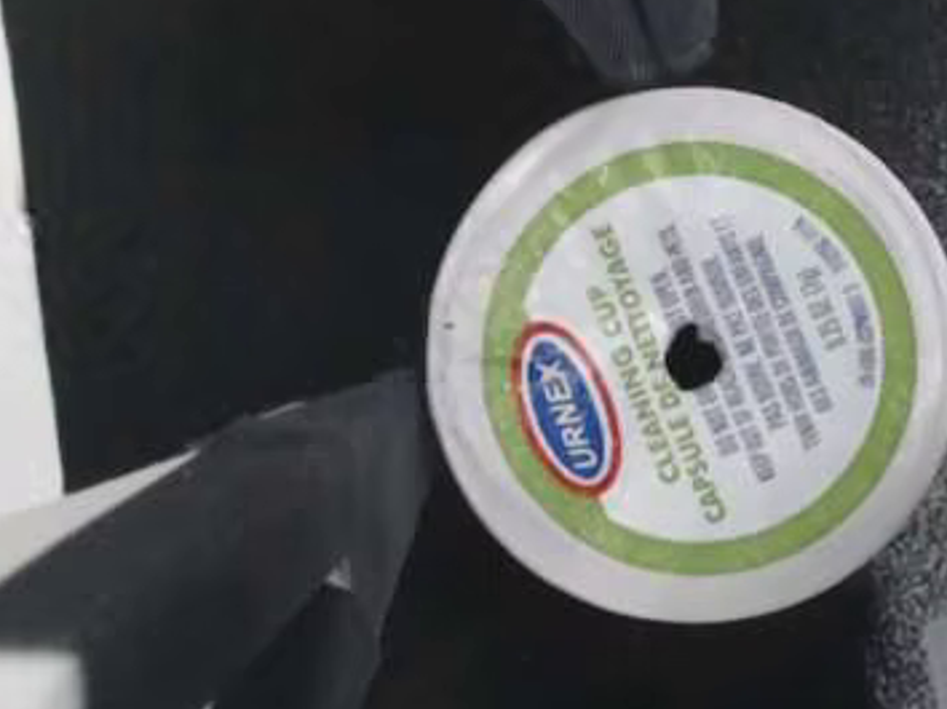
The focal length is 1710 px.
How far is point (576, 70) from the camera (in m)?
0.194
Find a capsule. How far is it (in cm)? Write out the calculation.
Pixel: (696, 351)
Edges: (695, 89), (695, 622)
Span in the image = 622 - 89 = 533 px
Actual span ≈ 4.9 cm
Distance = focal length * actual span / span in the image = 1710 * 4.9 / 533 = 15.7 cm
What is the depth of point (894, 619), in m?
0.188
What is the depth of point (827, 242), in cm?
15.7
